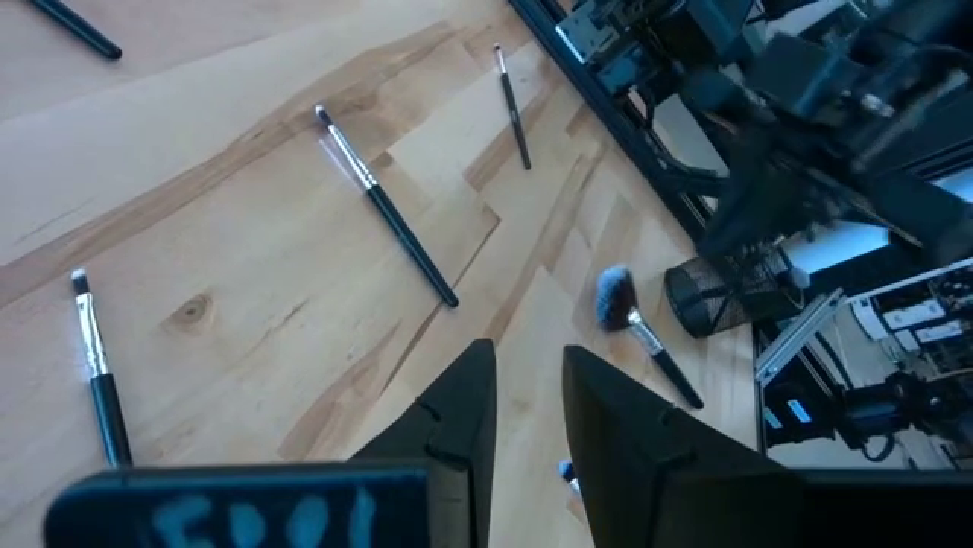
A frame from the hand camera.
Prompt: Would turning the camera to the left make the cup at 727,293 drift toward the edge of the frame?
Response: yes

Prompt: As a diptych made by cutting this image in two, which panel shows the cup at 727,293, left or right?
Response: right

